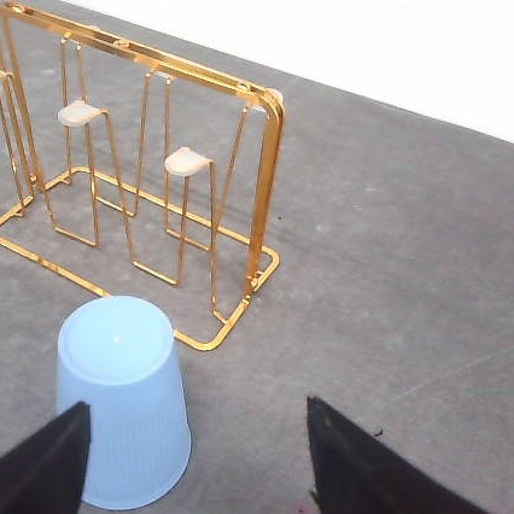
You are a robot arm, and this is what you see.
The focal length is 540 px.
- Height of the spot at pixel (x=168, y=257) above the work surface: 0.00 m
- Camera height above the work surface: 0.32 m
